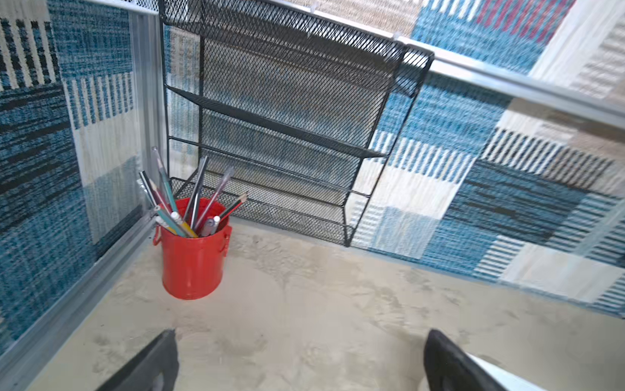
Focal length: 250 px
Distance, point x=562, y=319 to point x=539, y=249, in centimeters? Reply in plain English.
The 3D distance between point x=562, y=319 and point x=539, y=249 comes to 14 cm.
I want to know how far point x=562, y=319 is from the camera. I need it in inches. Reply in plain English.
Measured from the camera, point x=562, y=319 is 22 in away.
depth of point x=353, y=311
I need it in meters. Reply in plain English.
The estimated depth of point x=353, y=311 from the camera is 0.43 m.
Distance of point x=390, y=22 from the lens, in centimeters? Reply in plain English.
Seen from the camera, point x=390, y=22 lies at a depth of 42 cm.
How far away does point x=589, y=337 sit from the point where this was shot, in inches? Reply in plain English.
The estimated depth of point x=589, y=337 from the camera is 21 in.
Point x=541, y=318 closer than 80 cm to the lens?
Yes
